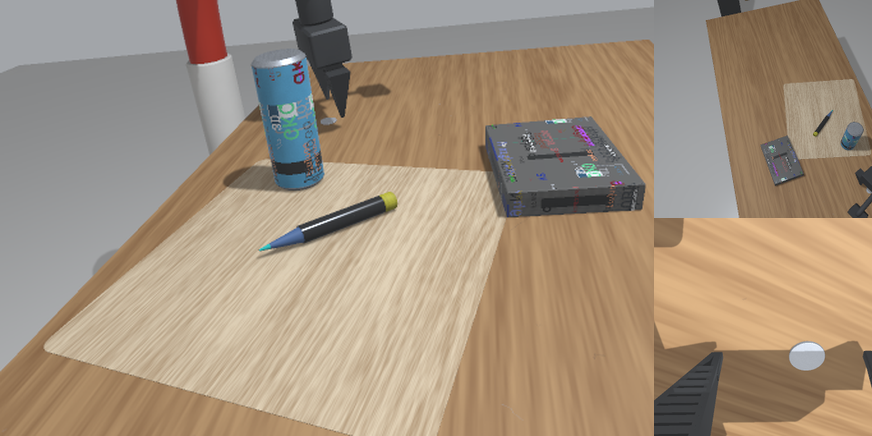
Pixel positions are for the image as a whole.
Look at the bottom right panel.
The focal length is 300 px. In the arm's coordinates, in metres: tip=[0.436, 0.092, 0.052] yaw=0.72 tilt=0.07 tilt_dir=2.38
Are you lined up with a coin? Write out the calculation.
Coin: pixel (806, 356)
Going straight down, the gripper lands at: (792, 338)
Gap right in the picture ~ 0.009 m
Gap up in the picture ~ -0.011 m
Picture right, in the arm's axes = (cos(yaw), sin(yaw)) = (cos(0.72), sin(0.72)) = (0.752, 0.659)
Picture up, in the arm's axes = (-sin(yaw), cos(yaw)) = (-0.659, 0.752)
Move = gap right * picture right + gap up * picture up = 0.009 * (0.752, 0.659) + (-0.011) * (-0.659, 0.752) = (0.014, -0.002) m
New position = tip + move = (0.436, 0.092) + (0.014, -0.002) = (0.450, 0.090) m
Length of the move = sqrt(0.014**2 + (-0.002)**2) = 0.014 m
Lined up (within 0.02 m)? 0.014 < 0.02, so yes
